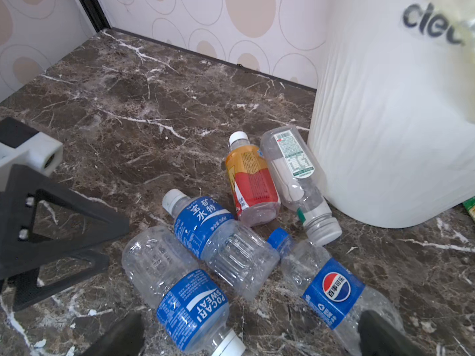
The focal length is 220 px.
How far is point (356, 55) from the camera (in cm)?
17.7
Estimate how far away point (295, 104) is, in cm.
42.9
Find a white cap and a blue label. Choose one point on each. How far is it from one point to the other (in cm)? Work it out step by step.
White cap: pixel (230, 350), depth ≈ 21.0 cm
Blue label: pixel (195, 299), depth ≈ 21.7 cm
Gap across the image ≈ 5.4 cm
Depth gap = 21.7 − 21.0 = 0.7 cm
Straight-line distance = √(gap across the image² + depth gap²) = √(5.4² + 0.7²) = 5.4 cm
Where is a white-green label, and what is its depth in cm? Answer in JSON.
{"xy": [301, 166], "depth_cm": 29.0}
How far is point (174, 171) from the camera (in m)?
0.362
